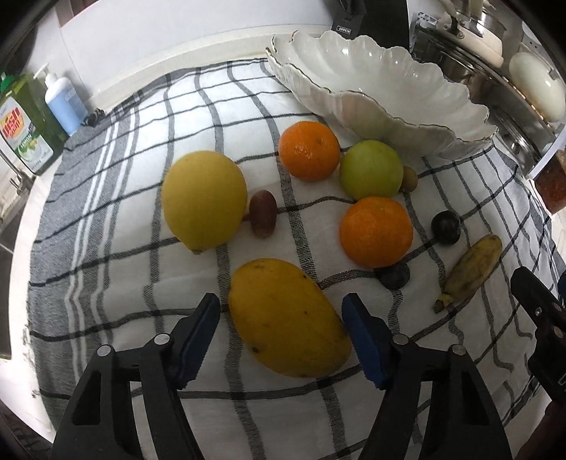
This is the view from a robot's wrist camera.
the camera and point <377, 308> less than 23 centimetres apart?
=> yes
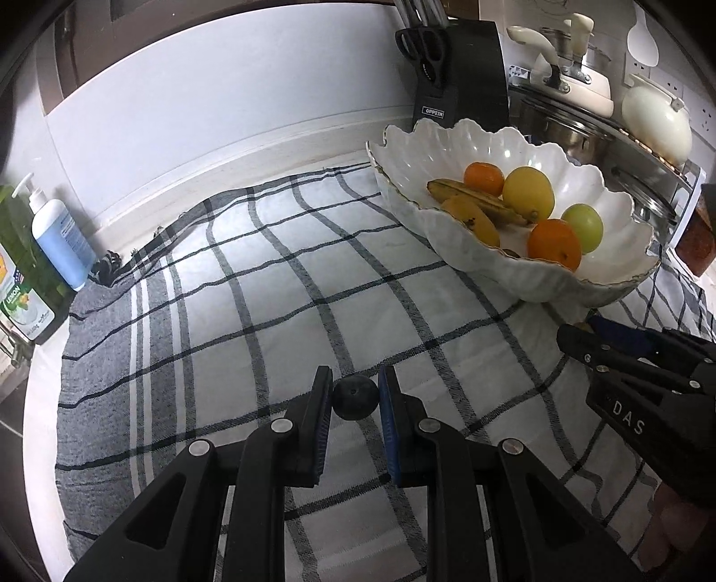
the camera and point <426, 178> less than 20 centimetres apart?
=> no
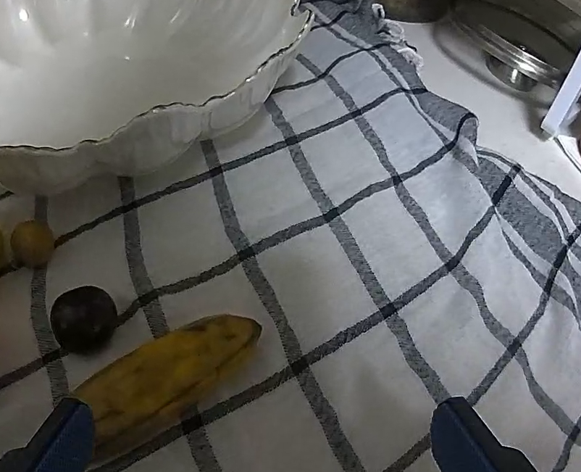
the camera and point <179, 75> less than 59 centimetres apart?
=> yes
